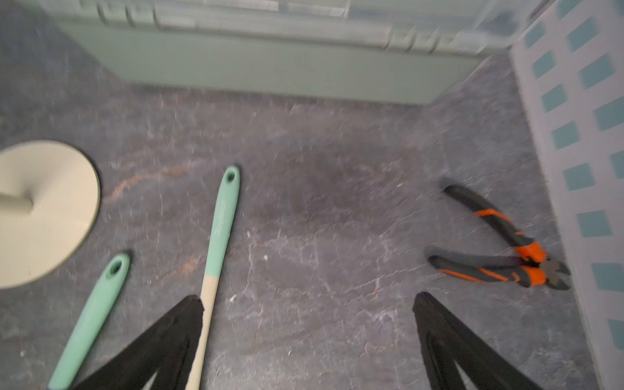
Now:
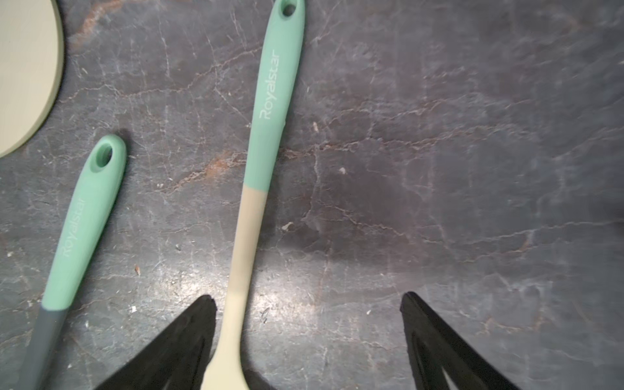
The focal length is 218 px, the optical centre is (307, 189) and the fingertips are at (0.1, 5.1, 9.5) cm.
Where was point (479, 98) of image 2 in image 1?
[335, 209]
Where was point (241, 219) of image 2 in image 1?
[203, 296]
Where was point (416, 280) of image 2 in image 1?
[317, 323]
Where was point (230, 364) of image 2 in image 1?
out of view
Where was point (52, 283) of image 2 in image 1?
[60, 367]
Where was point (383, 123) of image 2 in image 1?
[286, 228]
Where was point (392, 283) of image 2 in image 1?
[302, 327]
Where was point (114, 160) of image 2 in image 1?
[122, 269]
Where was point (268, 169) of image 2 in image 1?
[220, 262]
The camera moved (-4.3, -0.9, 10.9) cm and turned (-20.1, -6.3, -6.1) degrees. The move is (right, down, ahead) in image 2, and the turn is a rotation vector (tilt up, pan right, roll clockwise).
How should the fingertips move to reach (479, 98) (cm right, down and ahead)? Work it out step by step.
Same point in image 1: (335, 209)
Lens distortion: small
Corrected for the turn = (335, 209) rotated by (20.1, 6.3, 6.1) degrees = (363, 135)
Disparity in x = 363 − 479 = -116 px
Pixels from centre = 363 − 307 = 56 px
Depth = (focal length × move right − pixels from centre × move ahead) ÷ disparity = (218 × (-4.3) − 56 × 10.9) ÷ (-116) = (-937.4 − 610.4) ÷ (-116) = -1547.8 ÷ (-116) = 13.3 cm
Right of the camera ≈ 10.5 cm
Down from the camera ≈ -5.2 cm
Offset = (right, down, depth) − fingertips = (10.5, -5.2, 13.3) − (0.1, 5.1, 9.5) = (10.4, -10.3, 3.8) cm
Between the fingers? no
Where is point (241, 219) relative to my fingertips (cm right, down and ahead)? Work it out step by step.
Same point in image 1: (203, 296)
Lens distortion: small, but non-square pixels can throw off triangulation
Depth by eye ≈ 12.4 cm
Right of the camera = (x − centre x) × depth ÷ focal length = (241 − 307) × 12.4 ÷ 218 = -3.8 cm
Down from the camera = (y − centre y) × depth ÷ focal length = (219 − 189) × 12.4 ÷ 218 = 1.7 cm
Offset = (right, down, depth) − fingertips = (-3.8, 1.7, 12.4) − (0.1, 5.1, 9.5) = (-3.9, -3.4, 2.9) cm
Between the fingers? no
